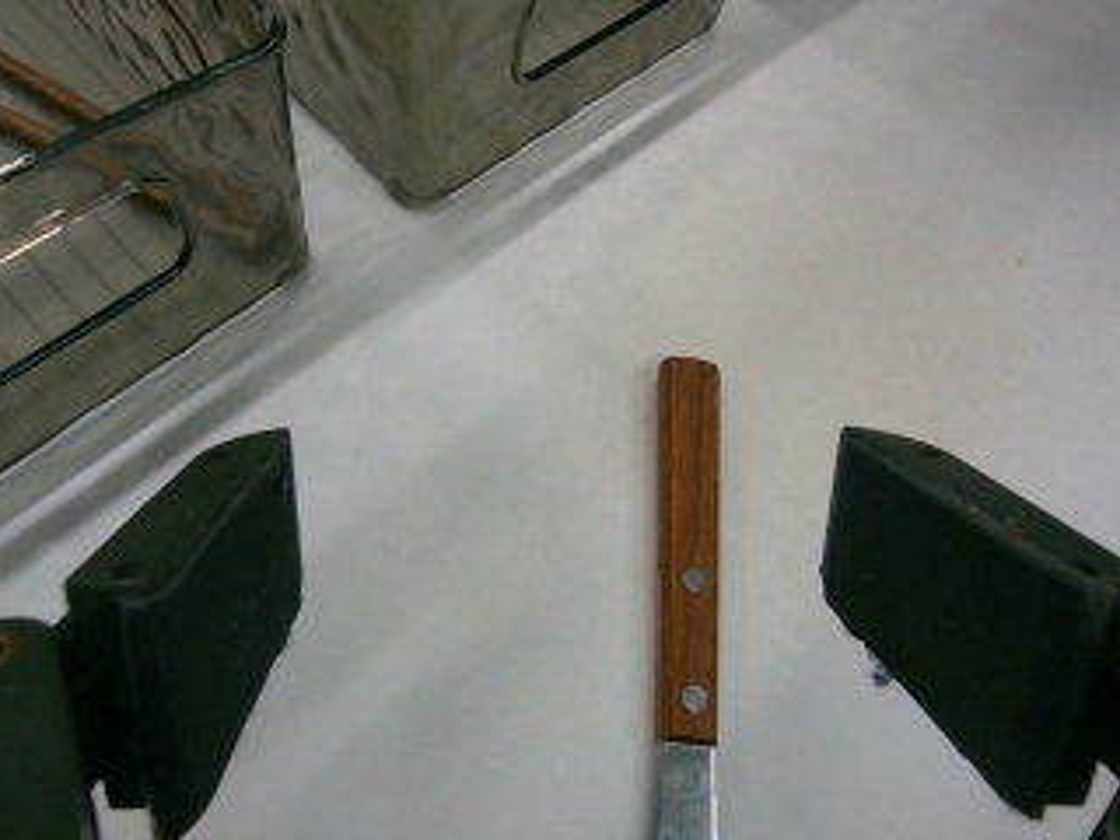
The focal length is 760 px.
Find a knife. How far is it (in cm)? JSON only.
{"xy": [691, 540], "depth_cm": 18.6}
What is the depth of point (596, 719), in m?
0.175
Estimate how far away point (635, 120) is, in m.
0.257
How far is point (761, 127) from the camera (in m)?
0.264
